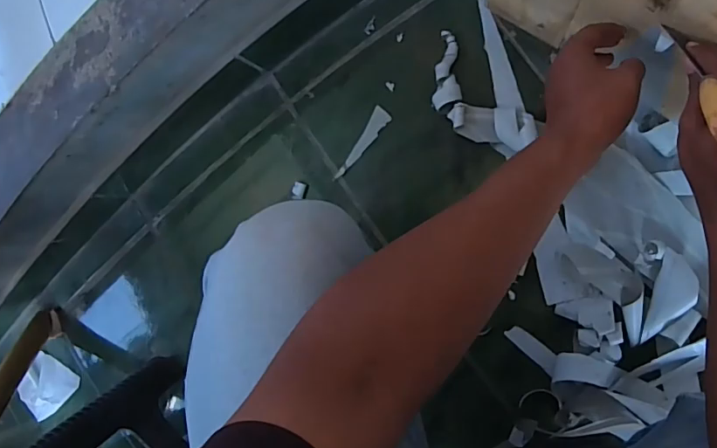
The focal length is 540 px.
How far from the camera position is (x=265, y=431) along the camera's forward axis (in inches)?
10.10

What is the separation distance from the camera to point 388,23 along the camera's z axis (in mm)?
726

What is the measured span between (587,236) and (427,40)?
0.34 metres

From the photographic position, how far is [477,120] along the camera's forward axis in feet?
2.25

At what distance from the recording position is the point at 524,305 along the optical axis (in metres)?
0.69

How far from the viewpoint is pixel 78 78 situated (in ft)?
1.91

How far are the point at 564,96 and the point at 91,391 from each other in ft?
3.08

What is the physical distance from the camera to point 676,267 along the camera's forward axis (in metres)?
0.62

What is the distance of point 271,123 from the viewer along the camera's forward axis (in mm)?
789

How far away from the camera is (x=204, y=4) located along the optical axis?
21.64 inches

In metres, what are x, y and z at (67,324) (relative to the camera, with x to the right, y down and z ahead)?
(-0.559, 0.190, 0.901)

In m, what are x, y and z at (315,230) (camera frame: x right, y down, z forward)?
(-0.034, 0.005, 0.429)

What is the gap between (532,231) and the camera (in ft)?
1.23

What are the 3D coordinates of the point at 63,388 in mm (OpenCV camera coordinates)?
(-586, 315, 899)

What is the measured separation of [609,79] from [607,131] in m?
0.05
